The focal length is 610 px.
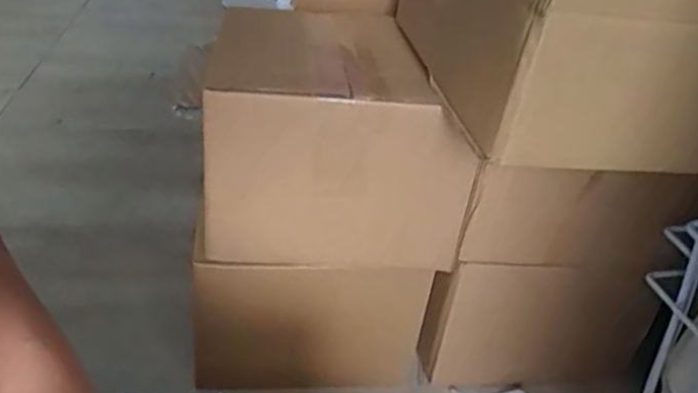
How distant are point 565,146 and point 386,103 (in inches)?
5.34

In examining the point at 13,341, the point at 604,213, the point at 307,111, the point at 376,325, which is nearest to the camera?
the point at 13,341

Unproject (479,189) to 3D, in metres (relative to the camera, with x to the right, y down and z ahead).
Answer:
(0.105, -0.006, 0.509)

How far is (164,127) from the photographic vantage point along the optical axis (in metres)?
1.08

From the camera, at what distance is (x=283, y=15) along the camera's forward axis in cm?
62.6

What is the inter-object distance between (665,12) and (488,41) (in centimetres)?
39.2

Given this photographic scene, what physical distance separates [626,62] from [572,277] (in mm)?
288

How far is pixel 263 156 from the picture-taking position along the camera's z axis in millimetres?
493

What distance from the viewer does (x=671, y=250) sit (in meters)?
0.57

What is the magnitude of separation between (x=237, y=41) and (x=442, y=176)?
11.63 inches

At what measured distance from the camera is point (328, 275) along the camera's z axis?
56.8 centimetres

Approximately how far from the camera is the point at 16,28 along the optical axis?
1.44 m

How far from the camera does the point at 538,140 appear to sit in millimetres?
393

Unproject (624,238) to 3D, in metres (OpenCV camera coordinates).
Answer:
(0.242, 0.036, 0.564)

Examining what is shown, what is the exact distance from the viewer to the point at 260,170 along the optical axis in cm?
50.1

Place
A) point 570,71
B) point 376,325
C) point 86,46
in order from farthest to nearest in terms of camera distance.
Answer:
point 86,46 > point 376,325 > point 570,71

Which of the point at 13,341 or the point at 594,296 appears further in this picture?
the point at 594,296

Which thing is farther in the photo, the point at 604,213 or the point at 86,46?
the point at 86,46

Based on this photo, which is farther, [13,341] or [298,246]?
[298,246]

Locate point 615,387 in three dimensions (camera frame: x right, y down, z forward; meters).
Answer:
(0.287, 0.207, 0.701)

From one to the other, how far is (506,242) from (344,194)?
163 mm

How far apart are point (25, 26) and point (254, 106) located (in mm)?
1280

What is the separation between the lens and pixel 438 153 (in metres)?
0.47
